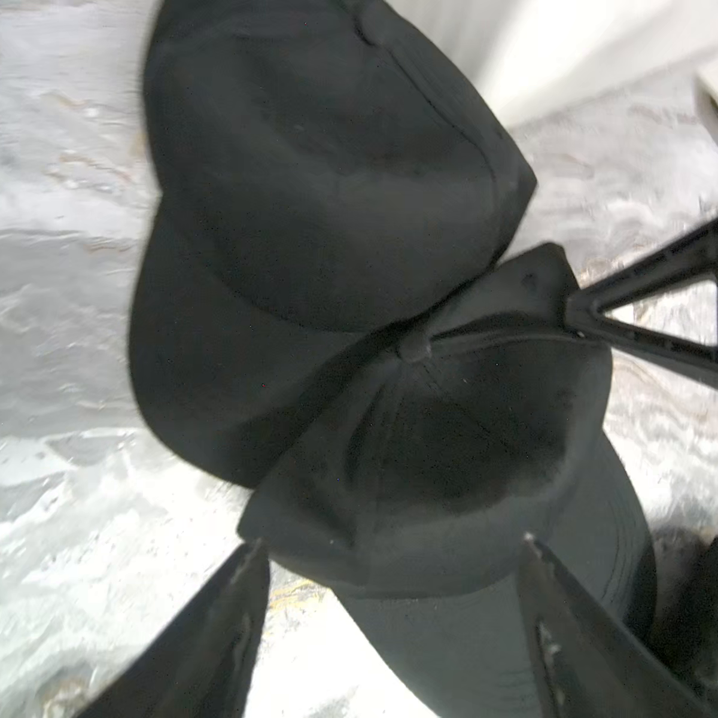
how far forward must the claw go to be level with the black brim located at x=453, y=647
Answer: about 5.2 cm
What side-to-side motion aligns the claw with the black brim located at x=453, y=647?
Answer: right: 2.9 cm
